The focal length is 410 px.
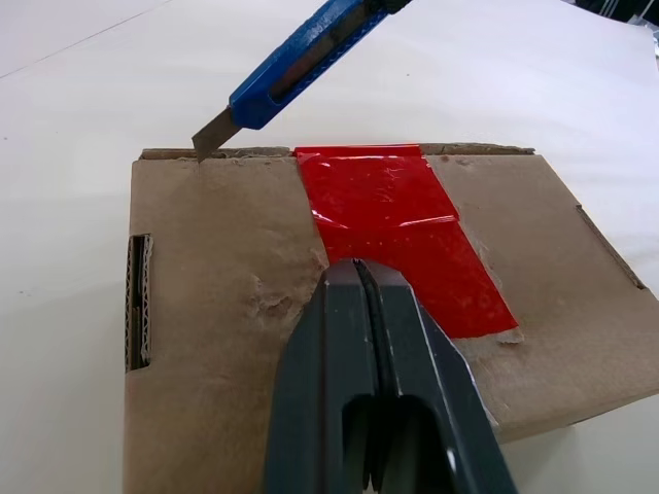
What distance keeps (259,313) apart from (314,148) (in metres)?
0.065

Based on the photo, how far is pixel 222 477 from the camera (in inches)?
2.87

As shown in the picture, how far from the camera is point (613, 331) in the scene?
0.362 feet

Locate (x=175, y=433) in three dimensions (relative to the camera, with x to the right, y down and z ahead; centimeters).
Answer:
(-2.9, 3.5, 7.7)

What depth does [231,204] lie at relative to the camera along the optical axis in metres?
0.116

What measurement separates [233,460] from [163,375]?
0.076ft

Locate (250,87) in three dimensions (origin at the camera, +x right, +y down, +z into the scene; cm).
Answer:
(-2.2, -4.5, 11.4)

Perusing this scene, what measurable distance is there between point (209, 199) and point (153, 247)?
0.069ft

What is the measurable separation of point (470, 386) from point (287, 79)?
9.2 centimetres

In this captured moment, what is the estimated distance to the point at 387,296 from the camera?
74mm

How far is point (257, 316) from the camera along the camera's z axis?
0.313 feet

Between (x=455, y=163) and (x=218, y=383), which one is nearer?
(x=218, y=383)

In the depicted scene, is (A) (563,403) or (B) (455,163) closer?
(A) (563,403)

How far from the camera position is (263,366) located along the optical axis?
0.087m

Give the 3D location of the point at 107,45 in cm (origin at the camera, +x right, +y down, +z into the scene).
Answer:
(-13.4, -12.3, 24.5)

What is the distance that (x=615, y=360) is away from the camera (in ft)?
0.342

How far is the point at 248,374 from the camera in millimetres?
86

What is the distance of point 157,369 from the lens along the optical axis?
85mm

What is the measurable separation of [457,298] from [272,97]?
7.6cm

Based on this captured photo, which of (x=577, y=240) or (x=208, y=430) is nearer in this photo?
(x=208, y=430)

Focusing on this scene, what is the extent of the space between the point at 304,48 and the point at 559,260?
0.098m
